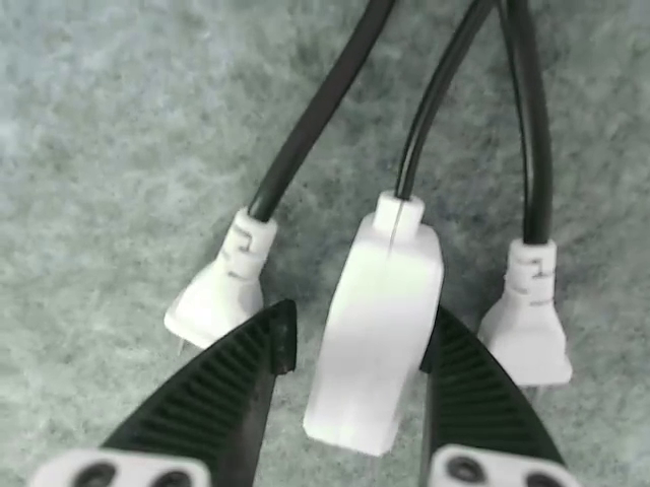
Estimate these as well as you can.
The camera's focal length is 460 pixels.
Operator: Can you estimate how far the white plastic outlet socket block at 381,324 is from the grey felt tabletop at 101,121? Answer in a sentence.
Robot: Going straight from the grey felt tabletop at 101,121 to the white plastic outlet socket block at 381,324 covers 0.083 m.
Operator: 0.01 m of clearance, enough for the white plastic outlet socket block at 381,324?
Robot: no
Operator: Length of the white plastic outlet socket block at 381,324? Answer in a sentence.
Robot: The longest side of the white plastic outlet socket block at 381,324 is approximately 0.064 m.
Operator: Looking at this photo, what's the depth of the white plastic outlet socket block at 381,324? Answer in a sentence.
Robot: The distance between the lens and the white plastic outlet socket block at 381,324 is 0.105 m.
